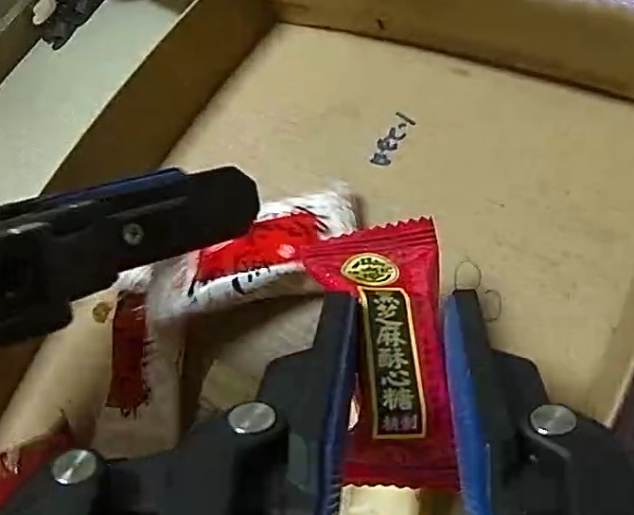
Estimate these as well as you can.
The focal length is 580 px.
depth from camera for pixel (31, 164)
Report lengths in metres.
Maybe 1.980 metres.
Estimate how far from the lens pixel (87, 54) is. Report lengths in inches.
87.5 inches.
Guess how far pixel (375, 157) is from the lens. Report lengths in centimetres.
Roughly 20.1 centimetres.
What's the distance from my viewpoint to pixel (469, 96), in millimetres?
Around 196 millimetres.
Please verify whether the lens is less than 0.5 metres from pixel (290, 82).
Yes
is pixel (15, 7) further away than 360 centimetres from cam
No
